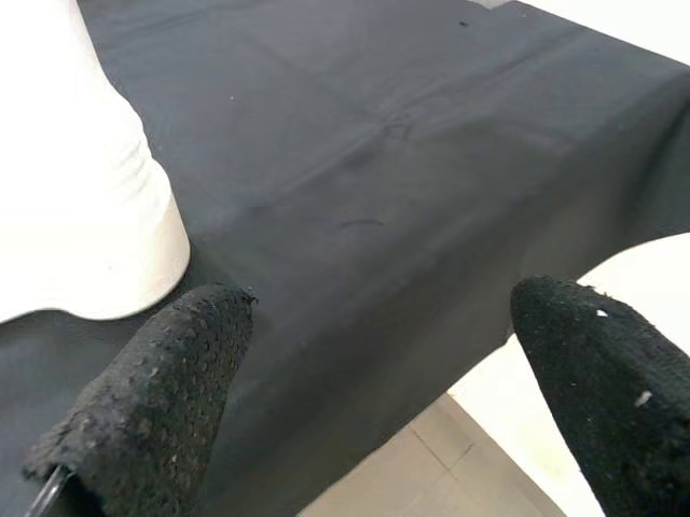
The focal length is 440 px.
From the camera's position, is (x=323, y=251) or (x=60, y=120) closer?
(x=60, y=120)

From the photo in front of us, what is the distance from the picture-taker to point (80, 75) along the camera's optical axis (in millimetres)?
134

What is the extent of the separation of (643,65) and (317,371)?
371 millimetres

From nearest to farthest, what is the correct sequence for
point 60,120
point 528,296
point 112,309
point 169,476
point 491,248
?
point 169,476 → point 528,296 → point 60,120 → point 112,309 → point 491,248

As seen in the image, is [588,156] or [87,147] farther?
[588,156]

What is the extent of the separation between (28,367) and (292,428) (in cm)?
11.9

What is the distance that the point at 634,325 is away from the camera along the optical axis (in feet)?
0.233

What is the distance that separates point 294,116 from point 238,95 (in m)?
0.058

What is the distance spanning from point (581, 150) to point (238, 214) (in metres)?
0.236

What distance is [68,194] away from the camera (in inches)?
5.85

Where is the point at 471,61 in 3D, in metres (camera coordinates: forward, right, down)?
(0.359, 0.101, -0.161)

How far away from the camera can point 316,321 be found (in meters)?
0.210

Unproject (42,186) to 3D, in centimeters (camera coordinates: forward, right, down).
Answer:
(14.4, -10.1, -2.4)

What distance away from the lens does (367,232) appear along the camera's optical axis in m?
0.244

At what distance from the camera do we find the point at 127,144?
14.8 cm

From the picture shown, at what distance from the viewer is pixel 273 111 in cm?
31.9

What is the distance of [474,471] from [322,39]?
0.725 m

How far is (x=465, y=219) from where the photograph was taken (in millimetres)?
254

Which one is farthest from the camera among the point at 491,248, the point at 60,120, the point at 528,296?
the point at 491,248

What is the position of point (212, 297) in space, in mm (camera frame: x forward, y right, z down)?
(88, -27, 8)

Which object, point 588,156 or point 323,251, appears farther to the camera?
point 588,156

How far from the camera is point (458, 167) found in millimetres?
280

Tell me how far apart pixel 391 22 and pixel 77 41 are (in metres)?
0.330
